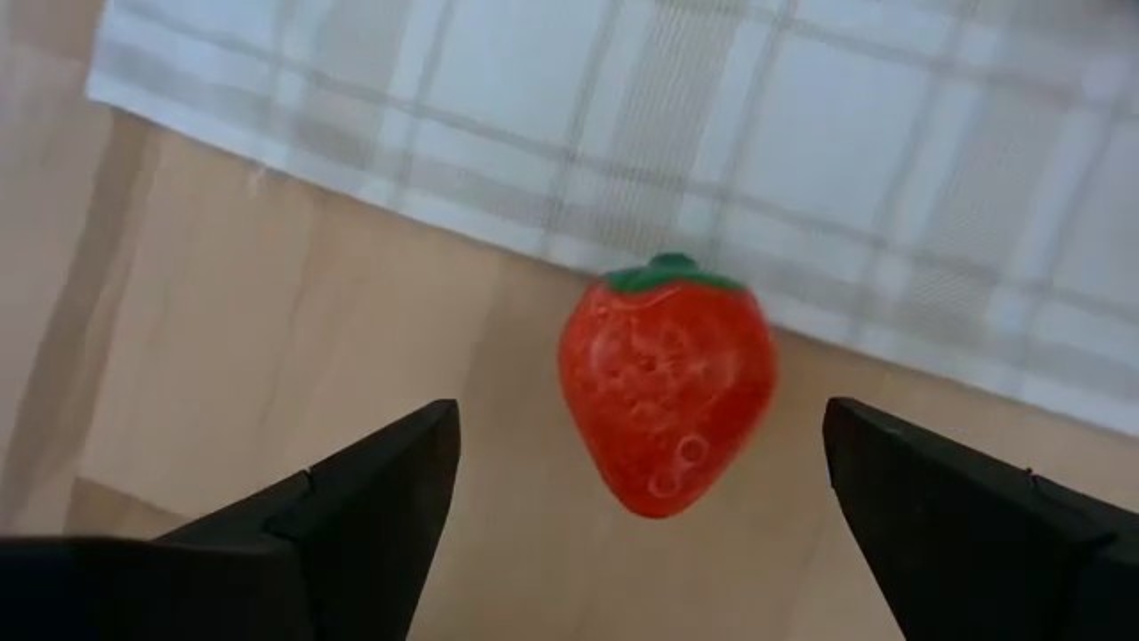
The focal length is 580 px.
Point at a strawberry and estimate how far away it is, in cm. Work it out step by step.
Pixel: (664, 408)
Edges: (622, 271), (720, 475)
Size in pixels = √((720 - 622)² + (475 - 271)²) = 226 px
True size ≈ 4.0 cm
Distance from the camera = focal length · true size / size in pixels = 580 · 4.0 / 226 = 10.3 cm
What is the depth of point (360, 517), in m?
0.070
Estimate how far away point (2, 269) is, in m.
0.145
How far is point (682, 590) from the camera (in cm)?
13.7
